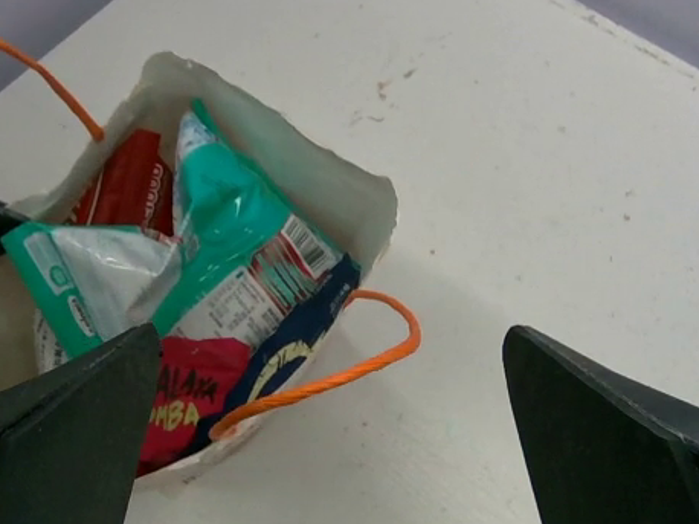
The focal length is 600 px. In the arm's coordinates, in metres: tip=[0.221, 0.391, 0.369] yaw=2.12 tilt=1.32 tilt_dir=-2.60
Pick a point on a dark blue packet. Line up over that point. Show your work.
Dark blue packet: pixel (281, 355)
Spot straight below the gripper: (330, 487)
Error right in the picture ≈ -0.025 m
Error up in the picture ≈ 0.046 m
Picture right, in the arm's axes = (cos(yaw), sin(yaw)) = (cos(2.12), sin(2.12)) = (-0.522, 0.853)
Picture up, in the arm's axes = (-sin(yaw), cos(yaw)) = (-0.853, -0.522)
Move = error right × picture right + error up × picture up = -0.025 × (-0.522, 0.853) + 0.046 × (-0.853, -0.522) = (-0.026, -0.045) m
Goal = tip + move = (0.221, 0.391) + (-0.026, -0.045) = (0.195, 0.346) m
Length of the move = √((-0.026)² + (-0.045)²) = 0.052 m
Already lined up (within 0.02 m)? 0.052 ≥ 0.02, so no
